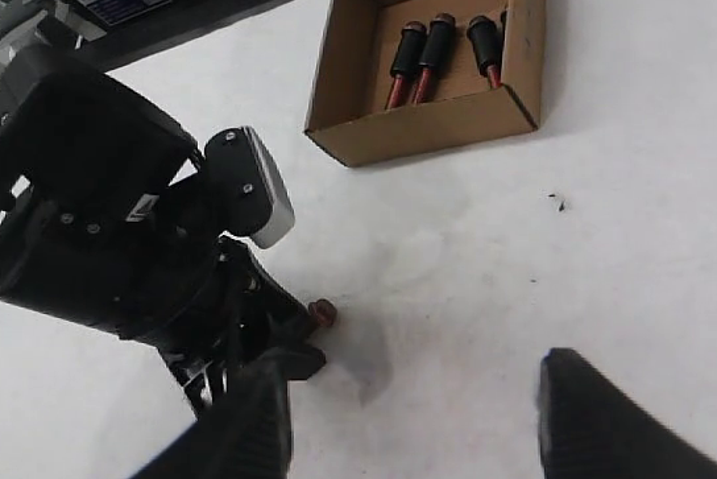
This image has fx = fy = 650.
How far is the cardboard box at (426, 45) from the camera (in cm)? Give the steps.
True size ≈ 15.7 cm
Edges: (323, 45), (543, 45)
Size in pixels = 543 - 323 = 220 px
Depth = focal length · true size / size in pixels = 650 · 15.7 / 220 = 46.4 cm
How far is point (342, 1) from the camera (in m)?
0.490
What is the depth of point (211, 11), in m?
0.701
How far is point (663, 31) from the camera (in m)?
0.393
